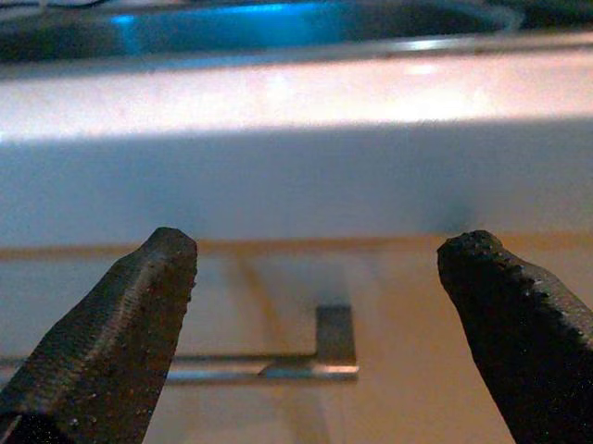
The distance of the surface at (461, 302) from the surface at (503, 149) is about 3.8 centimeters.
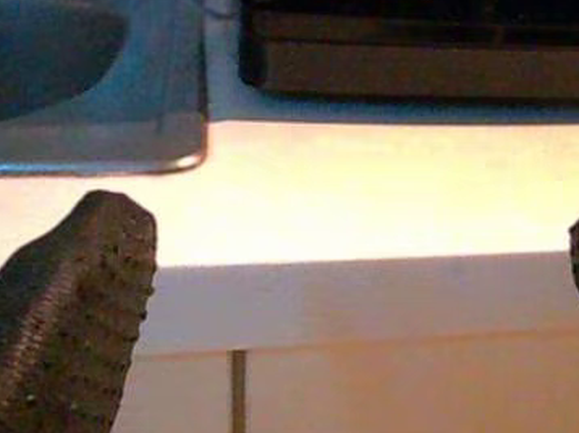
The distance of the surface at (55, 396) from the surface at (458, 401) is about 21.8 centimeters.
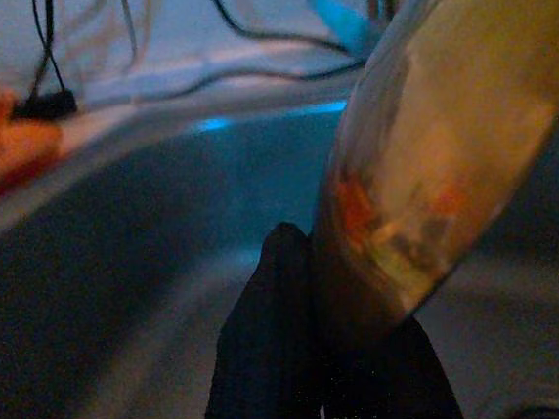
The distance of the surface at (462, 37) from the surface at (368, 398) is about 5.7 centimeters.
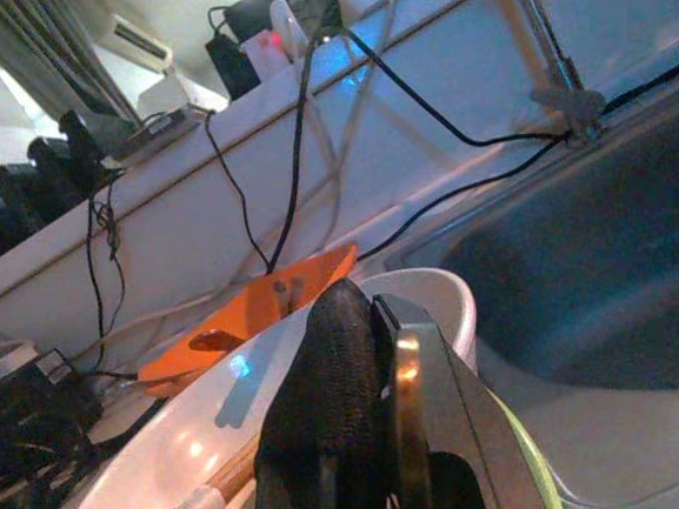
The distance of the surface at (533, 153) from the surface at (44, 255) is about 60.3 centimeters.
